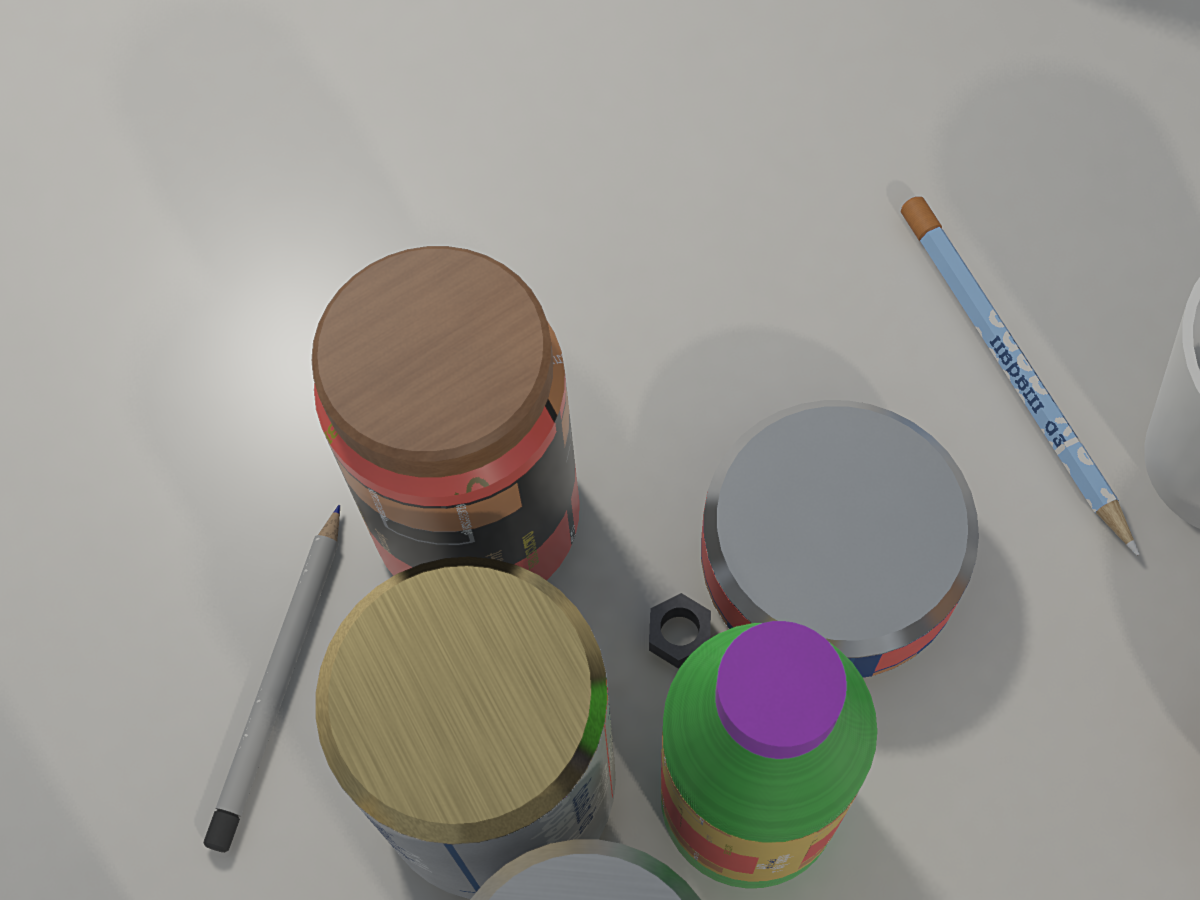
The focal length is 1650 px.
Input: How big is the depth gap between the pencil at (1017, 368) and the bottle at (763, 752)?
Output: Close to 16.8 cm.
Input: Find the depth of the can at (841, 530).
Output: Its depth is about 50.5 cm.
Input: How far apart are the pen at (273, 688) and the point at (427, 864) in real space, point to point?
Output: They're about 10.0 cm apart.
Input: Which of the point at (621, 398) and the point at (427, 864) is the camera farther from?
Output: The point at (621, 398) is farther.
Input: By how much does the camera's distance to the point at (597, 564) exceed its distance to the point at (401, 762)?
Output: The point at (597, 564) is farther by 13.5 cm.
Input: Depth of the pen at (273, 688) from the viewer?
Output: It's roughly 51.9 cm from the lens.
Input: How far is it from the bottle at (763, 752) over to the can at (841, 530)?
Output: They're about 13.3 cm apart.
